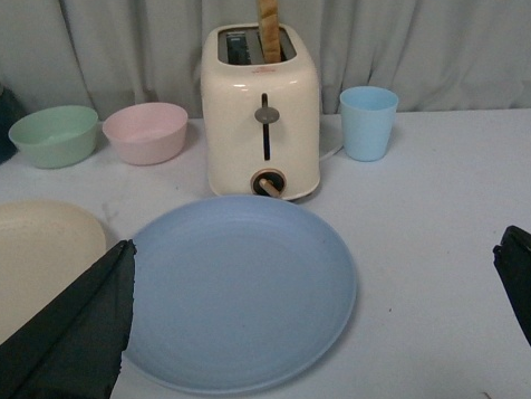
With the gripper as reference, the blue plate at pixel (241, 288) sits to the left.
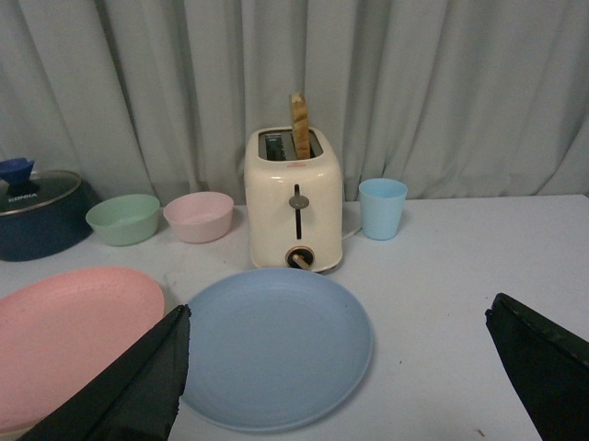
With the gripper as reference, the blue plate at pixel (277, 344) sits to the left.
